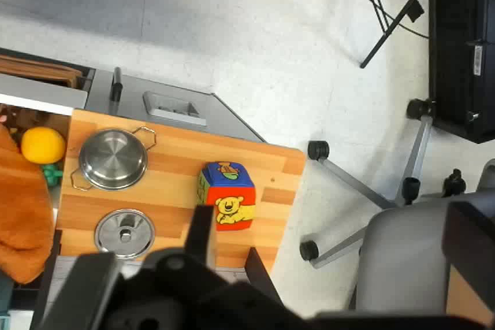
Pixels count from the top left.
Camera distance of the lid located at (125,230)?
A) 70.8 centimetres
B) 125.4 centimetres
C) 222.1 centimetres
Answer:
A) 70.8 centimetres
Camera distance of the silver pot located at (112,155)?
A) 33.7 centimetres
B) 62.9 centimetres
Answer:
B) 62.9 centimetres
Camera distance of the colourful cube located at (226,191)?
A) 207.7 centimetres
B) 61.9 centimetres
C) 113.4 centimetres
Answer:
B) 61.9 centimetres
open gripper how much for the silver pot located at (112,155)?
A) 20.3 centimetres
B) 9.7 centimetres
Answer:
B) 9.7 centimetres
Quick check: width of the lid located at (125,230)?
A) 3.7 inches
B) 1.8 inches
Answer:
A) 3.7 inches
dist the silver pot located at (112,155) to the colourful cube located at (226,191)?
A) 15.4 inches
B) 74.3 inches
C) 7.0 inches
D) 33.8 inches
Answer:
C) 7.0 inches
